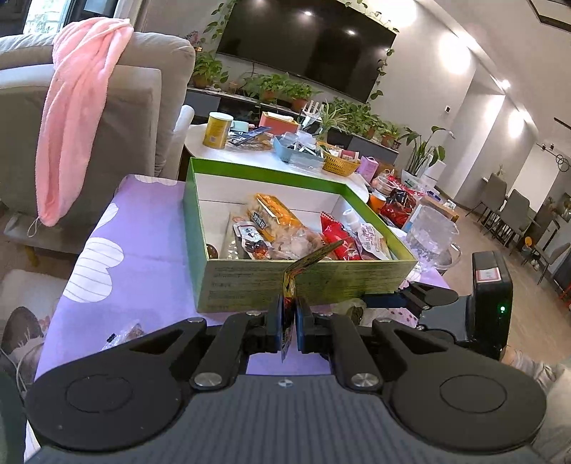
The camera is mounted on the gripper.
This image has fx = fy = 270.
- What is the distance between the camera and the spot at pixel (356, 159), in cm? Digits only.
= 103.5
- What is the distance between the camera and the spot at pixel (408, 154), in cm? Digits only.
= 289.2
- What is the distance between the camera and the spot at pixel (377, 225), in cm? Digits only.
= 39.7
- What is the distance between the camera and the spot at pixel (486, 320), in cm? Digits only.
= 15.7
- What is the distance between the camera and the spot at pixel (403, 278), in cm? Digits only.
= 34.0
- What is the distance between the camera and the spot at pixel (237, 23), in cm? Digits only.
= 173.0
